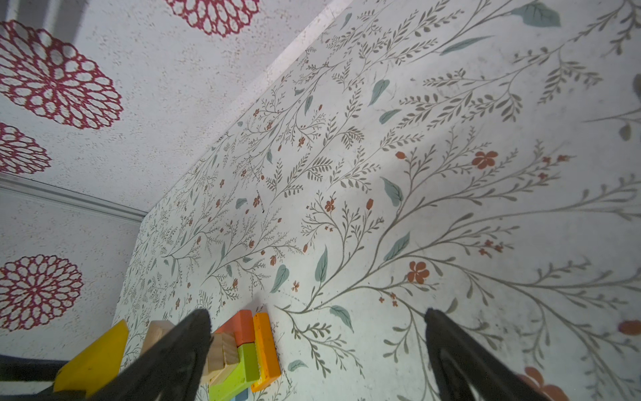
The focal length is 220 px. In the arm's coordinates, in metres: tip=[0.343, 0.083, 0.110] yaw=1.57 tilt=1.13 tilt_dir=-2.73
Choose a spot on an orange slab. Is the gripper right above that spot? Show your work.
Orange slab: at (239, 324)
Spot straight below the gripper: (405, 323)
Offset right in the image ~ -0.160 m
Offset up in the image ~ 0.002 m
Image right, in the arm's axes = (cos(yaw), sin(yaw)) = (cos(1.57), sin(1.57)) = (0.001, 1.000)
Image up, in the arm's axes = (-sin(yaw), cos(yaw)) = (-1.000, 0.001)
Move = offset right * image right + offset up * image up = -0.160 * (0.001, 1.000) + 0.002 * (-1.000, 0.001) = (-0.002, -0.160) m
New position = tip + move = (0.343, 0.083) + (-0.002, -0.160) = (0.341, -0.077) m
Distance to move = sqrt((-0.002)**2 + (-0.160)**2) = 0.160 m
Lined up (within 0.02 m)? 0.160 >= 0.02, so no
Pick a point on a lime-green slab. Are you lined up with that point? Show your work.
Lime-green slab: at (245, 373)
Spot straight below the gripper: (405, 323)
Offset right in the image ~ -0.143 m
Offset up in the image ~ -0.035 m
Image right, in the arm's axes = (cos(yaw), sin(yaw)) = (cos(1.57), sin(1.57)) = (0.001, 1.000)
Image up, in the arm's axes = (-sin(yaw), cos(yaw)) = (-1.000, 0.001)
Move = offset right * image right + offset up * image up = -0.143 * (0.001, 1.000) + (-0.035) * (-1.000, 0.001) = (0.035, -0.143) m
New position = tip + move = (0.343, 0.083) + (0.035, -0.143) = (0.378, -0.060) m
Distance to move = sqrt(0.035**2 + (-0.143)**2) = 0.147 m
Lined up (within 0.02 m)? 0.147 >= 0.02, so no
